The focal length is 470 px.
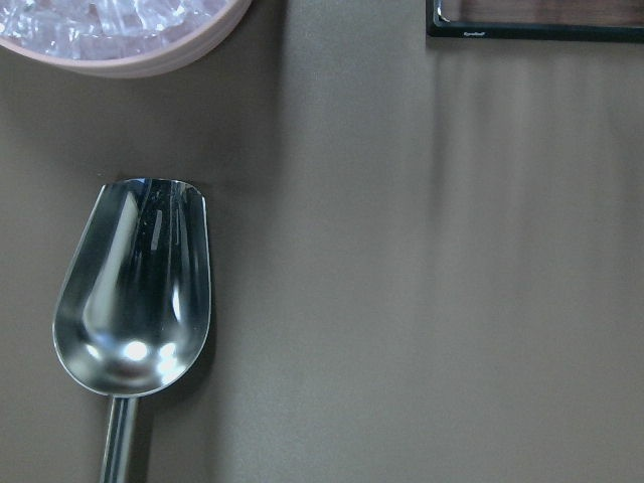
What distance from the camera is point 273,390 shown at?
338 millimetres

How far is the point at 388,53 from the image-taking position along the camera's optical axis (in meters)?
0.348

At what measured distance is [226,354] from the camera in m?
0.336

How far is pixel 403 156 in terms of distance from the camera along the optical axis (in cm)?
34.7

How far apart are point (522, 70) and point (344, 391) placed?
277 millimetres

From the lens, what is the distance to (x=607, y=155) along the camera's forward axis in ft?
1.173

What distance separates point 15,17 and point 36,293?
18.0 cm

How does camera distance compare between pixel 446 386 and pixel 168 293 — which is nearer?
pixel 168 293

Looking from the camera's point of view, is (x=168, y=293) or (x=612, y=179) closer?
(x=168, y=293)

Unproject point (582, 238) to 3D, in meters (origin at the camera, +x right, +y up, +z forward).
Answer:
(0.198, 0.001, 0.355)

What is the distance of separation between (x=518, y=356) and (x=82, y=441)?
323 mm

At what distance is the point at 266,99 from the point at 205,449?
25.7 cm

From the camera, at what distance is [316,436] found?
0.339m

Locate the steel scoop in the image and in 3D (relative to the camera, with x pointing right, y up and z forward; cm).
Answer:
[136, 292], at (-12.2, -3.4, 30.4)

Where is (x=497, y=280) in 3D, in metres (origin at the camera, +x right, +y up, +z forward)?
(0.131, -0.030, 0.350)

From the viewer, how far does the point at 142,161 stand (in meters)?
0.335

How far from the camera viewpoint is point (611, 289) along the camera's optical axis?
1.167 feet

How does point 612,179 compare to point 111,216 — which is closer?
point 111,216
